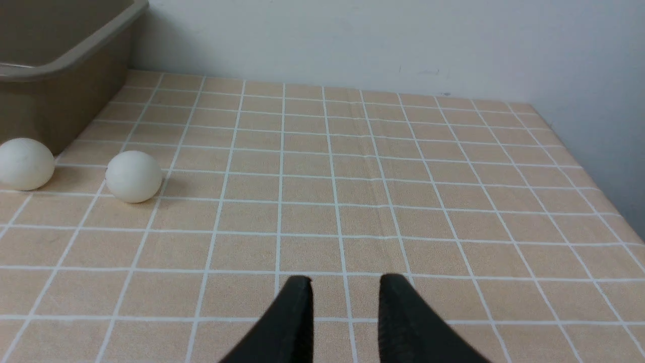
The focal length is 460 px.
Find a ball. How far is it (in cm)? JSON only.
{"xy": [133, 173], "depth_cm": 33.9}
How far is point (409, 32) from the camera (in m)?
0.54
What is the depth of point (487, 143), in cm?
50.2
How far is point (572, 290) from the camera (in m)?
0.34
